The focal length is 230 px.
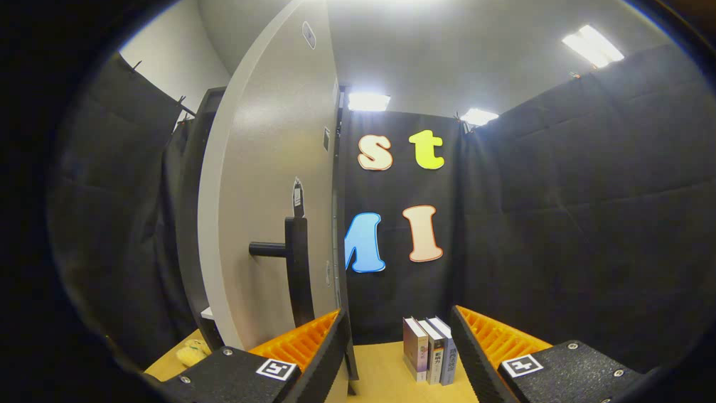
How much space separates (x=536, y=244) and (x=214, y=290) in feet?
3.080

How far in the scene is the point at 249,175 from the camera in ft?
0.462

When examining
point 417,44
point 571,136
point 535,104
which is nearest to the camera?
point 571,136

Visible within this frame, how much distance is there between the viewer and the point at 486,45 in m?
1.346

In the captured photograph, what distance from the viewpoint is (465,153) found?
1128 mm

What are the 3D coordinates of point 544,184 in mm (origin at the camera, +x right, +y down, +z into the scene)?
(709, -84, 651)

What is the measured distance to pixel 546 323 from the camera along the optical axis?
1.620 ft

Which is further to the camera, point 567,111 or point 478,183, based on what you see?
point 478,183

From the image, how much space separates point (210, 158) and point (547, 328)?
1009mm

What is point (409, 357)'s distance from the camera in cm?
54.2

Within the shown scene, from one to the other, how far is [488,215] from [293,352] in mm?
1039

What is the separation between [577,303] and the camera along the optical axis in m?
0.406

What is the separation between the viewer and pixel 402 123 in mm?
1194

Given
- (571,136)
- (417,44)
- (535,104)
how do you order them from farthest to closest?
(417,44) → (535,104) → (571,136)

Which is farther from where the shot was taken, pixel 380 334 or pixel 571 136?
pixel 380 334

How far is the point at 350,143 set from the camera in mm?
1112

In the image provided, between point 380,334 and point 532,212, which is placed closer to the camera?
point 532,212

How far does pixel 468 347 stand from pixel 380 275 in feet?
2.930

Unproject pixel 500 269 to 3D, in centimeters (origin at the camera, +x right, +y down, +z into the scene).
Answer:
(59.4, 32.8, 78.0)

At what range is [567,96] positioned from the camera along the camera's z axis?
1.728 feet

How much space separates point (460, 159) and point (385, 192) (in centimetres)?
49.1

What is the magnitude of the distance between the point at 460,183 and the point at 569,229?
2.099ft

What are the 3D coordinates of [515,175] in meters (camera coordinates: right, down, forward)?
(0.672, -0.138, 0.805)
